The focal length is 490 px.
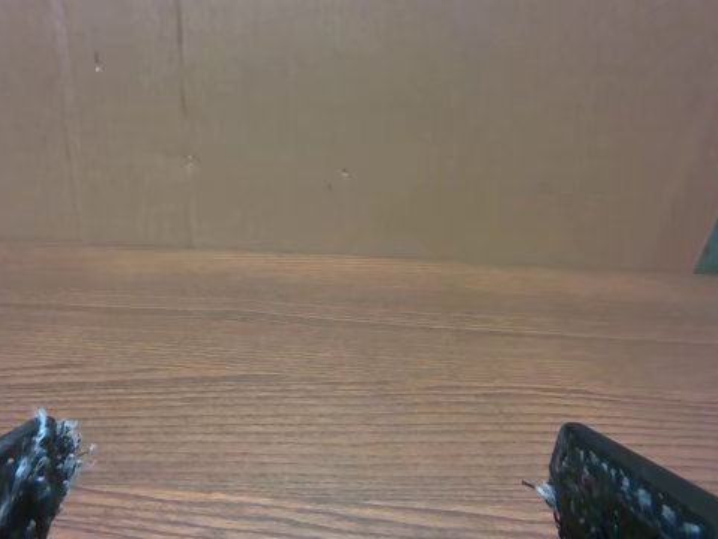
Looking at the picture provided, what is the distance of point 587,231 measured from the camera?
0.651 meters

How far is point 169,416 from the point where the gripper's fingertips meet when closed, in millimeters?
293

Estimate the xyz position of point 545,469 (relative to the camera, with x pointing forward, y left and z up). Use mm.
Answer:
(341, -126, -136)

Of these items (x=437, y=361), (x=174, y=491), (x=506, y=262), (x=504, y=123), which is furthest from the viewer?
(x=506, y=262)

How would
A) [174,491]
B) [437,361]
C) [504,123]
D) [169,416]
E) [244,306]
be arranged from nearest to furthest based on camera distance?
[174,491]
[169,416]
[437,361]
[244,306]
[504,123]

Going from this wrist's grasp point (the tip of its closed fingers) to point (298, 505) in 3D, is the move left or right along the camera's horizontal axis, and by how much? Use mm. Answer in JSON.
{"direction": "left", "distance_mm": 29}

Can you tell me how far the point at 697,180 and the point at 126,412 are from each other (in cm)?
69.0

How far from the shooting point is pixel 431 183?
613mm

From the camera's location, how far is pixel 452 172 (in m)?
0.609

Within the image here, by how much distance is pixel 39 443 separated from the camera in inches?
3.12

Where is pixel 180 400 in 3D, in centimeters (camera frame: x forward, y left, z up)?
(36.3, 13.8, -10.1)

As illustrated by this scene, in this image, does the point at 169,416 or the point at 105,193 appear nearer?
the point at 169,416

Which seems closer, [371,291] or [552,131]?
[371,291]

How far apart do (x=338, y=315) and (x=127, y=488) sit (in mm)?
260

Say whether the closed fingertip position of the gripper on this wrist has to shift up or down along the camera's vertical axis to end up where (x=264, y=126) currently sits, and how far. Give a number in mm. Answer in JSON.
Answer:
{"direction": "up", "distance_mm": 206}

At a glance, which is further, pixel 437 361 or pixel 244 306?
pixel 244 306

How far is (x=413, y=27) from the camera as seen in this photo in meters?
0.541

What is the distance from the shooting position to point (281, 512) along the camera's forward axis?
0.941ft

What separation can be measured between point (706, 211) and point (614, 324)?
245 mm

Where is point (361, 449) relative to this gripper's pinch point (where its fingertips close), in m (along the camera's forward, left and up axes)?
(0.243, -0.009, -0.091)

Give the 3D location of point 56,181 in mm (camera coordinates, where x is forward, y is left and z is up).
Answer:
(583, 385, 111)

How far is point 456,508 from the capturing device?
0.304 m

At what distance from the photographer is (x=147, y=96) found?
1.815ft

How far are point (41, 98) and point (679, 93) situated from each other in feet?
2.453

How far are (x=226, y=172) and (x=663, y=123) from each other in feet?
1.723

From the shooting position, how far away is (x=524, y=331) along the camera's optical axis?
50.4 cm

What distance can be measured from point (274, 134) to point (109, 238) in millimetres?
261
